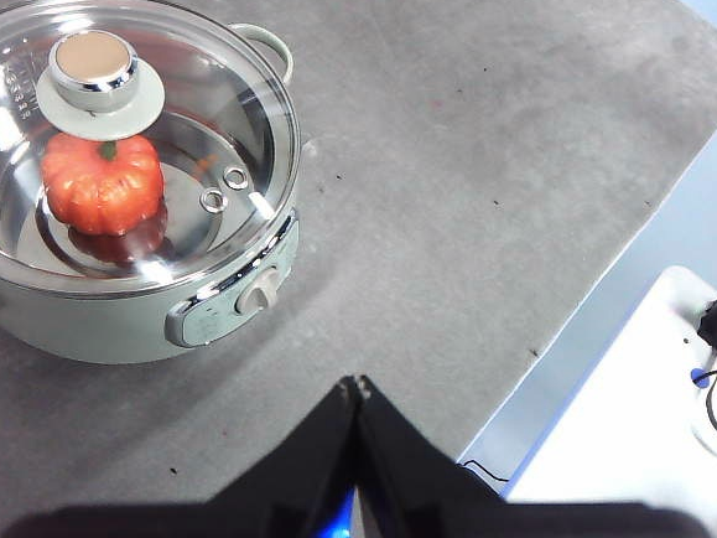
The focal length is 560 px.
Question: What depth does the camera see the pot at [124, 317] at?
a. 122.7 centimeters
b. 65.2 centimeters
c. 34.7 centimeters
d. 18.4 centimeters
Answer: c.

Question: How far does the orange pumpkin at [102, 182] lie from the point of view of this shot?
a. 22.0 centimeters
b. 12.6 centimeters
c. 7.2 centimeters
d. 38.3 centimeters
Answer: d.

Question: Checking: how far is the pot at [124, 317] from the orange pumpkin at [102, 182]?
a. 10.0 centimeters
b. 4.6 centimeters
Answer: a.

